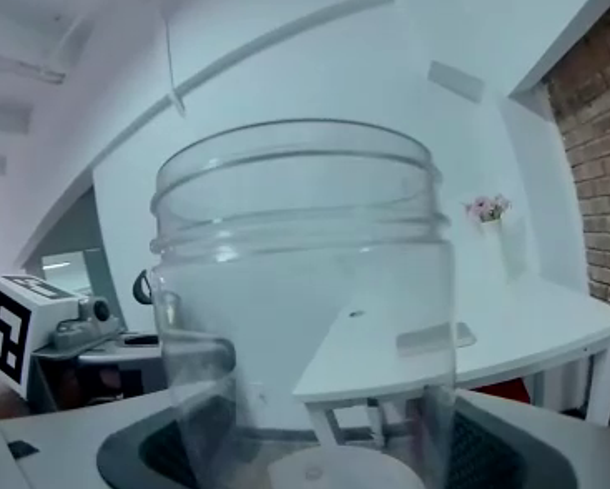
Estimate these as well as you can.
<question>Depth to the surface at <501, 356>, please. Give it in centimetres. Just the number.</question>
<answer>39.8</answer>
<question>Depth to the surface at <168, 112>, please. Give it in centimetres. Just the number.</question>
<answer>133.3</answer>
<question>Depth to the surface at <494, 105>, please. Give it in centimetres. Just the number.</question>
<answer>69.3</answer>
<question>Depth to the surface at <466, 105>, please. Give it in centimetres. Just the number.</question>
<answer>83.6</answer>
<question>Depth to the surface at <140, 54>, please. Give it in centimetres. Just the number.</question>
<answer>133.8</answer>
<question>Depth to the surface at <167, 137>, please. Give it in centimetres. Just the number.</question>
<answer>134.6</answer>
